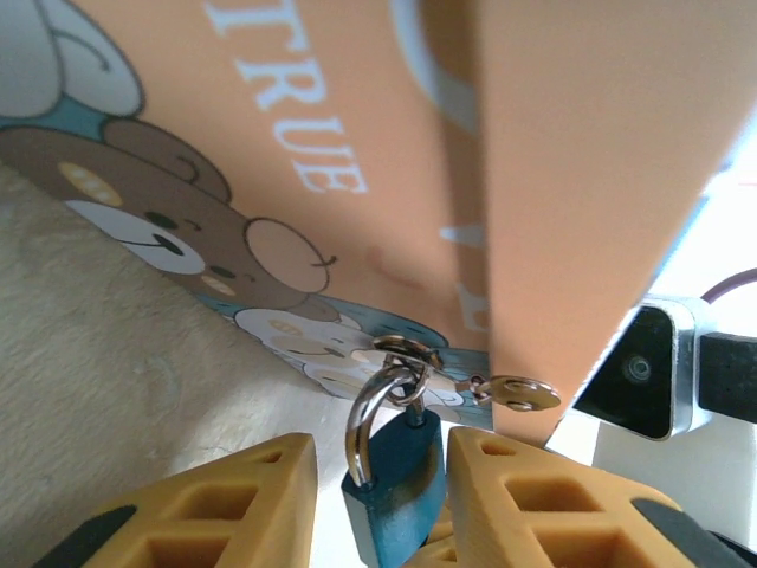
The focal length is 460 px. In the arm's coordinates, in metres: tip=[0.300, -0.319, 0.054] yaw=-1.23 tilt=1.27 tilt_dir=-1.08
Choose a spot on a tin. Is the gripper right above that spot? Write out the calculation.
Tin: pixel (356, 118)
Going straight down, the gripper lands at: (377, 449)
Offset right in the picture ≈ -0.038 m
Offset up in the picture ≈ 0.062 m
Picture right, in the arm's axes = (cos(yaw), sin(yaw)) = (cos(-1.23), sin(-1.23)) = (0.334, -0.942)
Picture up, in the arm's axes = (-sin(yaw), cos(yaw)) = (0.942, 0.334)
Move = offset right · picture right + offset up · picture up = -0.038 · (0.334, -0.942) + 0.062 · (0.942, 0.334) = (0.046, 0.057) m
Target = tip + move = (0.300, -0.319) + (0.046, 0.057) = (0.346, -0.262) m
Distance to move = √(0.046² + 0.057²) = 0.073 m
Lined up (within 0.02 m)? 0.073 ≥ 0.02, so no
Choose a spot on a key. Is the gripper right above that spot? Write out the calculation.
Key: pixel (521, 392)
Going straight down, the gripper lands at: (377, 449)
Offset right in the picture ≈ -0.006 m, ignoring height (the point only appears right of the landing spot because of the viewpoint)
Offset up in the picture ≈ 0.021 m
Picture right, in the arm's axes = (cos(yaw), sin(yaw)) = (cos(-1.23), sin(-1.23)) = (0.334, -0.942)
Picture up, in the arm's axes = (-sin(yaw), cos(yaw)) = (0.942, 0.334)
Move = offset right · picture right + offset up · picture up = -0.006 · (0.334, -0.942) + 0.021 · (0.942, 0.334) = (0.018, 0.013) m
Target = tip + move = (0.300, -0.319) + (0.018, 0.013) = (0.318, -0.306) m
Distance to move = √(0.018² + 0.013²) = 0.022 m
Lined up (within 0.02 m)? 0.022 ≥ 0.02, so no
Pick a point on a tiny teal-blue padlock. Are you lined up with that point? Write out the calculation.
Tiny teal-blue padlock: pixel (401, 475)
Going straight down, the gripper lands at: (377, 449)
Offset right in the picture ≈ -0.003 m
Offset up in the picture ≈ -0.002 m
Picture right, in the arm's axes = (cos(yaw), sin(yaw)) = (cos(-1.23), sin(-1.23)) = (0.334, -0.942)
Picture up, in the arm's axes = (-sin(yaw), cos(yaw)) = (0.942, 0.334)
Move = offset right · picture right + offset up · picture up = -0.003 · (0.334, -0.942) + (-0.002) · (0.942, 0.334) = (-0.003, 0.002) m
Target = tip + move = (0.300, -0.319) + (-0.003, 0.002) = (0.297, -0.317) m
Distance to move = √((-0.003)² + 0.002²) = 0.004 m
Lined up (within 0.02 m)? 0.004 < 0.02, so yes
